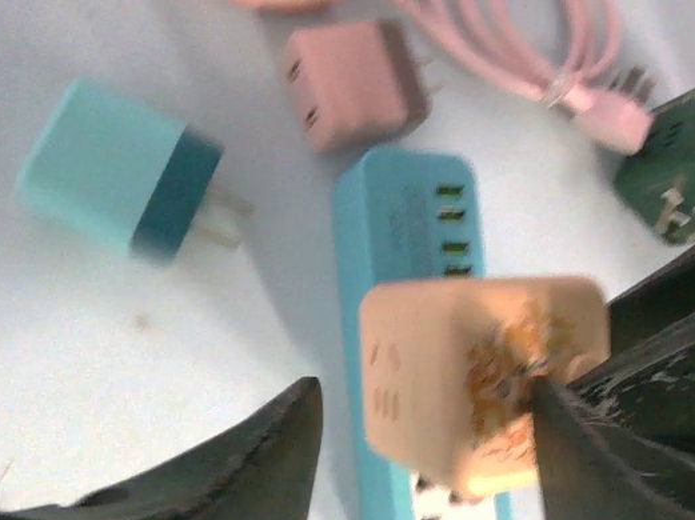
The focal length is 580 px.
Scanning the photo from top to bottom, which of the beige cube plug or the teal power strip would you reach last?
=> the beige cube plug
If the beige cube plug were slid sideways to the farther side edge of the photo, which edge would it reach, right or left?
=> left
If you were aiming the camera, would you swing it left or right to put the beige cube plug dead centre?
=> right
